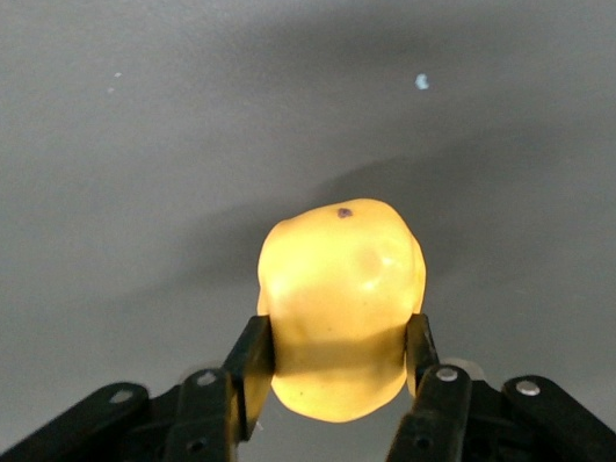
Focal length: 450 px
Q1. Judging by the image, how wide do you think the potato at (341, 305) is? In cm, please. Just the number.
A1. 5.7

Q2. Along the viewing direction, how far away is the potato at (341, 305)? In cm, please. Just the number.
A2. 14.2

